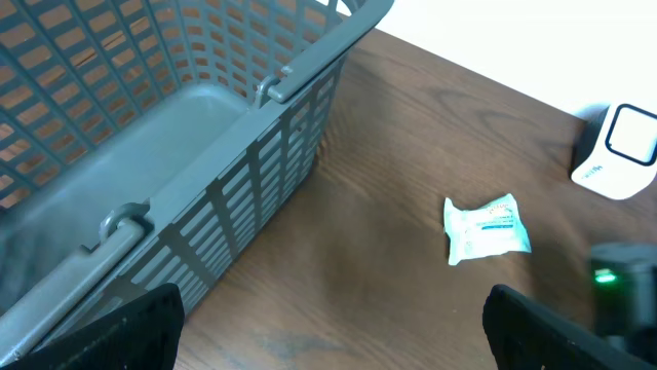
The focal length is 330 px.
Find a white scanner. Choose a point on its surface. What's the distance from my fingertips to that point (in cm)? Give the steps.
Where the fingertips would meet: pixel (327, 304), depth ≈ 9.5 cm
White scanner: pixel (614, 171), depth ≈ 47.6 cm
Ahead = object depth - fingertip depth = 47.6 - 9.5 = 38.1 cm
Right of the fingertips ≈ 41.0 cm
Down from the fingertips ≈ -5.5 cm
Total distance = √(ahead² + right² + down²) = √(38.1² + 41.0² + (-5.5)²) = 56.2 cm
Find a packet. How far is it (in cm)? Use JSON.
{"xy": [487, 231], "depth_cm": 43.1}
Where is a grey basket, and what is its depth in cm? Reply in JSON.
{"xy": [147, 183], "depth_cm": 42.3}
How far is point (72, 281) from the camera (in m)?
0.122
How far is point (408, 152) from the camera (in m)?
0.515
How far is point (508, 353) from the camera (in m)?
0.084
